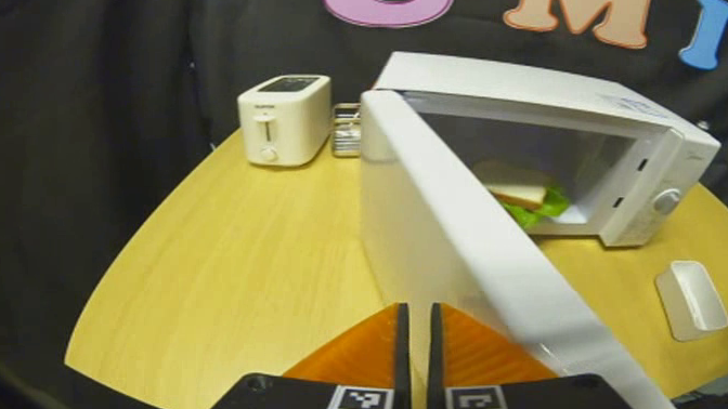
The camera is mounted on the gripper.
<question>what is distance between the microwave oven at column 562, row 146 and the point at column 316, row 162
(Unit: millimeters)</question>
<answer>About 420 mm</answer>
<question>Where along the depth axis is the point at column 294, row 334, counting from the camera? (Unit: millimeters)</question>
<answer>About 327 mm</answer>
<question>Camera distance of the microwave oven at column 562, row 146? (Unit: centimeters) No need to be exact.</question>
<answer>About 44 cm</answer>
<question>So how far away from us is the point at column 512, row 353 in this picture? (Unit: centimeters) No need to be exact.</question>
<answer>About 10 cm</answer>
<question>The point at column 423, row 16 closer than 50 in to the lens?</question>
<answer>Yes</answer>
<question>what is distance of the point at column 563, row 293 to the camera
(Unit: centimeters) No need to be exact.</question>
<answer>About 12 cm</answer>
